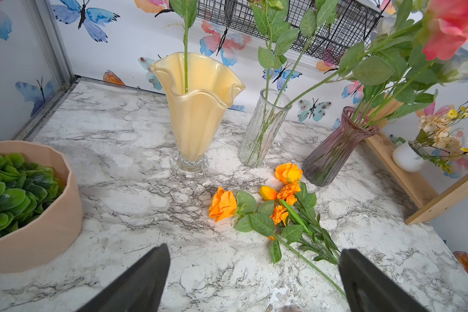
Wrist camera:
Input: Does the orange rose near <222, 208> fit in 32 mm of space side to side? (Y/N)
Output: N.
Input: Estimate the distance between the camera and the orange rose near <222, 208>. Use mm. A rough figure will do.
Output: 366 mm.
